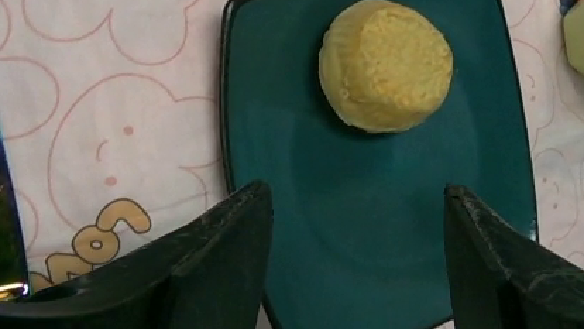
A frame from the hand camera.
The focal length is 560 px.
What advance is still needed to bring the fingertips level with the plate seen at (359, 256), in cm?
Around 4.4 cm to go.
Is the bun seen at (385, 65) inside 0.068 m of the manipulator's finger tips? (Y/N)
N
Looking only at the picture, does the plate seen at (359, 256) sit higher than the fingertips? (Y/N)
N.
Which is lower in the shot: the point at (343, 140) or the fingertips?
The fingertips are lower in the shot.
